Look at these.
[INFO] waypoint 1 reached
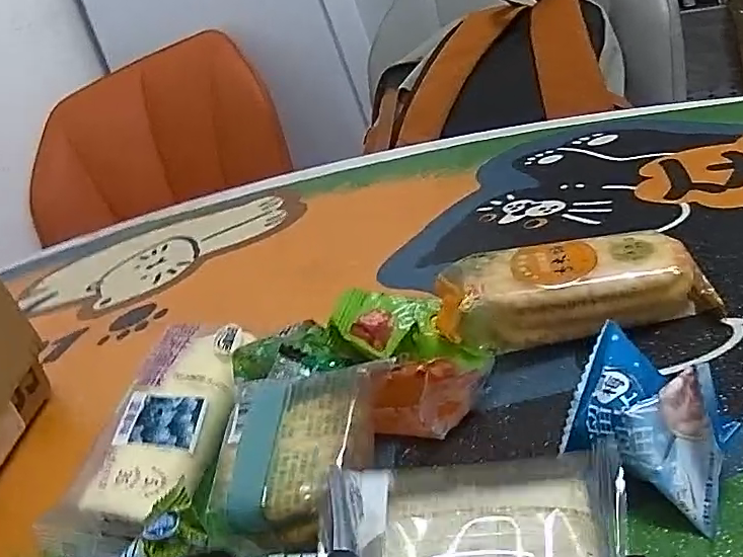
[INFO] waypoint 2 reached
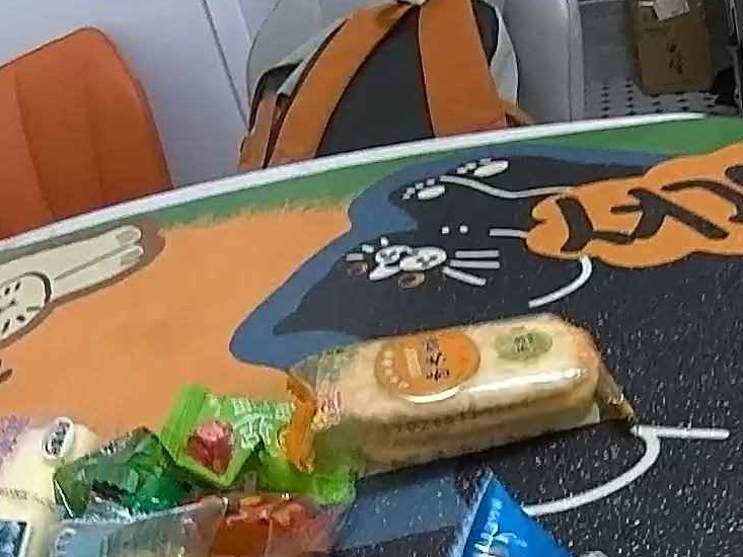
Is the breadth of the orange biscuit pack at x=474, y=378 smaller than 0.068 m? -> Yep
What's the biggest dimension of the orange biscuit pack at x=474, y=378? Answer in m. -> 0.088 m
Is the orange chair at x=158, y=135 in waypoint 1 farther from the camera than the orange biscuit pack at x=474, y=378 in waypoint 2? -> Yep
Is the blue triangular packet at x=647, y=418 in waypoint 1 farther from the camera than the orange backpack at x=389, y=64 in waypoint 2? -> Nope
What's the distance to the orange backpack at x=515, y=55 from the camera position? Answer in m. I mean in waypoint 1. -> 0.801 m
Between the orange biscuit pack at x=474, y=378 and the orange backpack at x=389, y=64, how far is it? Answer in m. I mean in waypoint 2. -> 0.633 m
